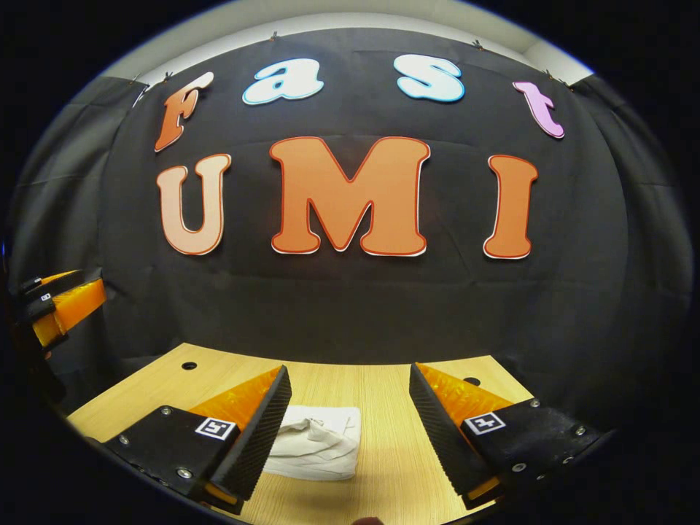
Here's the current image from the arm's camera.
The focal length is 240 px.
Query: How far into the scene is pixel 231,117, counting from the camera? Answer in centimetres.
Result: 44 cm
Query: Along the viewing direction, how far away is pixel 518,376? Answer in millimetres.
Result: 564 mm
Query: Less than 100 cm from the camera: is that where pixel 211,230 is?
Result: Yes
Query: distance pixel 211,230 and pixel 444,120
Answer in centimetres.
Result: 66 cm
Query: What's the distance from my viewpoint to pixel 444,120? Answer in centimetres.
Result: 43 cm
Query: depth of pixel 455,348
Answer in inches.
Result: 23 in
